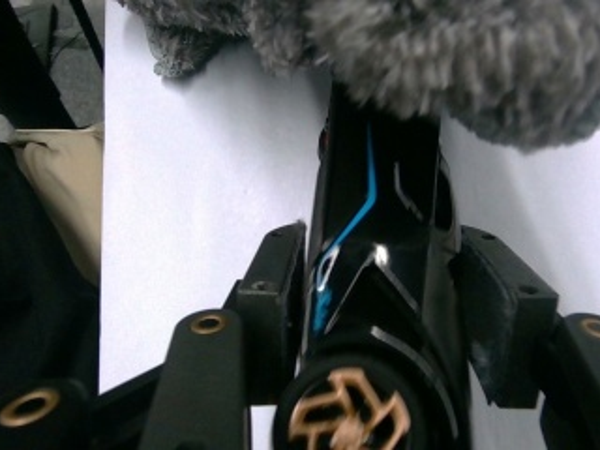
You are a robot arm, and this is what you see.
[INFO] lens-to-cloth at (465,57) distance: 2 in.
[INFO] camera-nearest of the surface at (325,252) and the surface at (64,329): The surface at (325,252).
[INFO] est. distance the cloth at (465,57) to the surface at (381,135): 1 in.
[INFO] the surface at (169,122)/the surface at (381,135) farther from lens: The surface at (169,122).
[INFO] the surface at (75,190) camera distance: 11 in.
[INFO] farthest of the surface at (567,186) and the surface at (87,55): The surface at (87,55).
